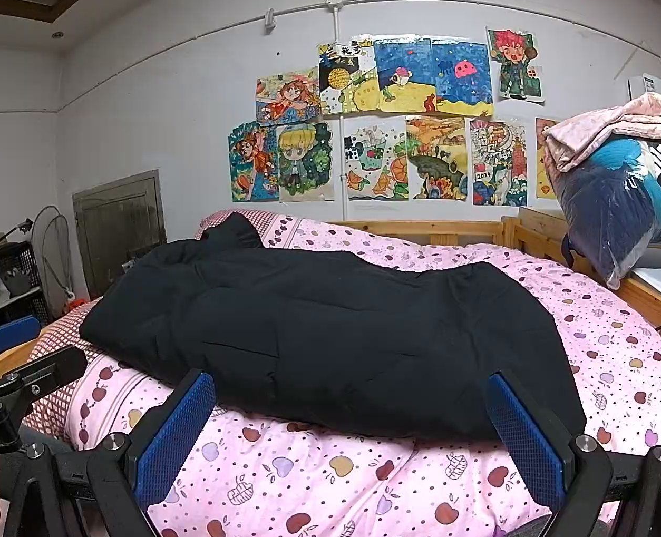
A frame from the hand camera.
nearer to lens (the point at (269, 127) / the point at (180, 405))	The point at (180, 405)
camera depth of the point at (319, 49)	1192mm
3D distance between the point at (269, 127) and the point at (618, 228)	1332mm
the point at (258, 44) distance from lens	1229mm
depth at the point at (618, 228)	434mm
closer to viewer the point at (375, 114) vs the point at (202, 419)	The point at (202, 419)
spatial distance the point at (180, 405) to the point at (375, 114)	1350mm
